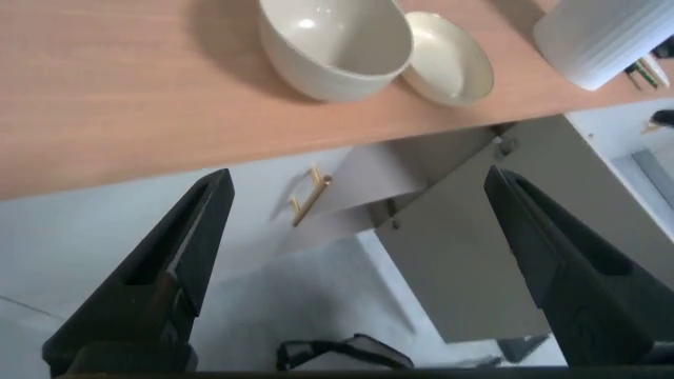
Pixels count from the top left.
Do you think the spot at [35, 32] or the spot at [570, 140] is closer to the camera? Answer: The spot at [35, 32]
the spot at [328, 301] or the spot at [268, 180] nearer to camera Answer: The spot at [268, 180]
Ranking the spot at [620, 214] and the spot at [68, 251] by distance from the camera, which comes out farther? Answer: The spot at [620, 214]
Find the distance between the spot at [373, 272] and the camera. Measure in cm. Answer: 114.7 centimeters
how far between the spot at [373, 272] and the spot at [328, 301]
Measure in cm. Answer: 19.0 centimeters
What is the Euclidean distance between the spot at [268, 180] and the spot at [35, 32] (cm)? Answer: 21.6 centimeters
